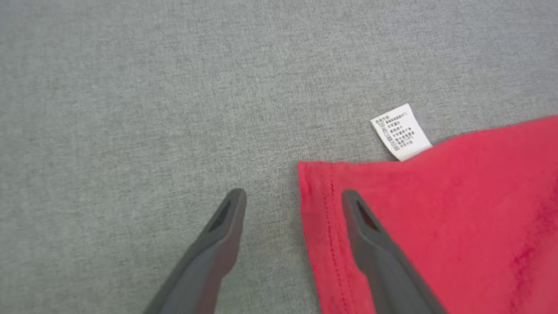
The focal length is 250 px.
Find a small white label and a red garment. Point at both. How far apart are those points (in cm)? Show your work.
Small white label: pixel (396, 126), depth ≈ 14.1 cm
Red garment: pixel (503, 209), depth ≈ 14.3 cm
Gap in the image plane ≈ 7.9 cm
Depth gap = 14.3 - 14.1 = 0.2 cm
Straight-line distance = sqrt(gap in the image plane^2 + depth gap^2) = sqrt(7.9^2 + 0.2^2) = 7.9 cm
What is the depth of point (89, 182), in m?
0.123
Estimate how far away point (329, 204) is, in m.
0.131
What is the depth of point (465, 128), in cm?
14.5
